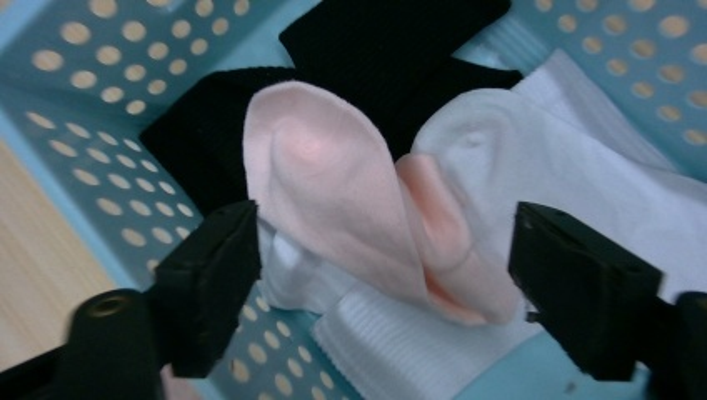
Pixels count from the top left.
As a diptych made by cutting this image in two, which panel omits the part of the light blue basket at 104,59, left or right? right
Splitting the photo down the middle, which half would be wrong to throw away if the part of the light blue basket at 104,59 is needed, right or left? left
